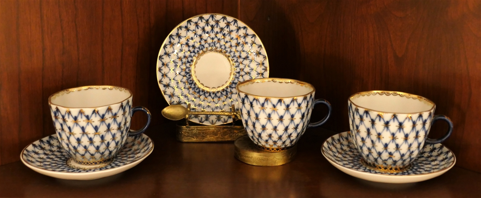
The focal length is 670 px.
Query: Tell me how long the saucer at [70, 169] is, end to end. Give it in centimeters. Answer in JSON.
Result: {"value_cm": 14.7}
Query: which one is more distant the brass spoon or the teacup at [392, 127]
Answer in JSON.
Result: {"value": "brass spoon"}
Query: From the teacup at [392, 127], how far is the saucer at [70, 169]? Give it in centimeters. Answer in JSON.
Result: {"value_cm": 35.2}
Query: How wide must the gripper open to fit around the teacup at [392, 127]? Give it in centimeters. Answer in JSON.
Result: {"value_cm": 8.6}
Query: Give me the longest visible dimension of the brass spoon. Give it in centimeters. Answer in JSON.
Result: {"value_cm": 9.6}
